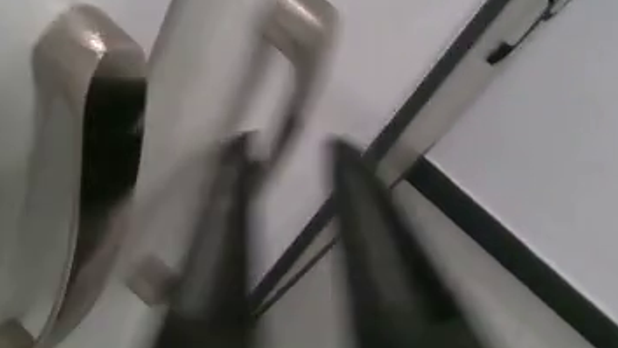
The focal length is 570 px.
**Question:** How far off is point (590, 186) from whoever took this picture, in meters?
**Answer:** Approximately 0.894 m.

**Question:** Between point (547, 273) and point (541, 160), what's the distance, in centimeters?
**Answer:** Around 17.0 cm, point to point.

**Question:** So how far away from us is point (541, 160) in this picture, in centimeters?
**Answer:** It's about 89.9 cm away.

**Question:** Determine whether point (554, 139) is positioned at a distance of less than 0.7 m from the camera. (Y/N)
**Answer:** N

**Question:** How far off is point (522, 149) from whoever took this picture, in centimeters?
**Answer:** The camera is 89.9 cm from point (522, 149).

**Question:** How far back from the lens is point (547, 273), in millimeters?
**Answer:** Estimated at 850 mm.

